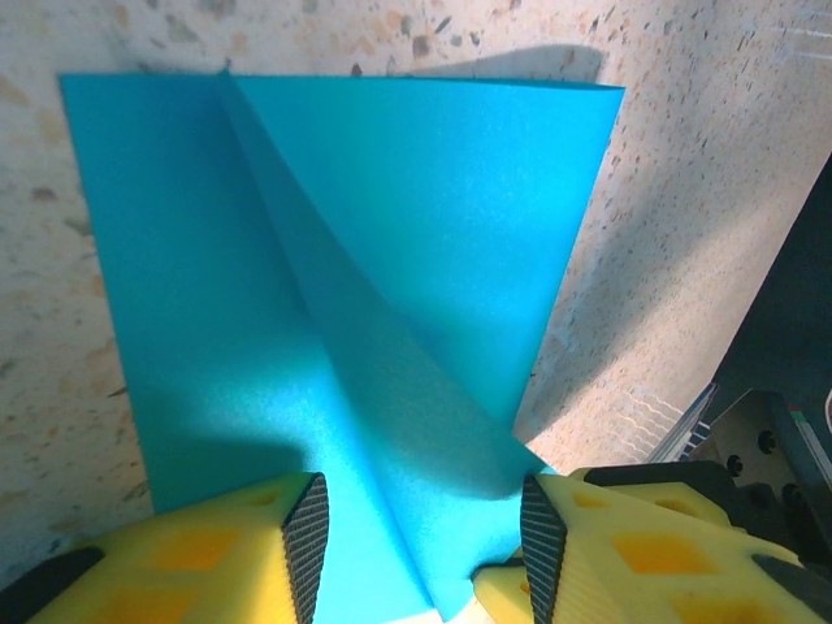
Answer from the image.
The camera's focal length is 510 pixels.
For the tool tip to get to the paper near [333, 254], move it 0.012 m to the left, 0.048 m up and 0.003 m back.
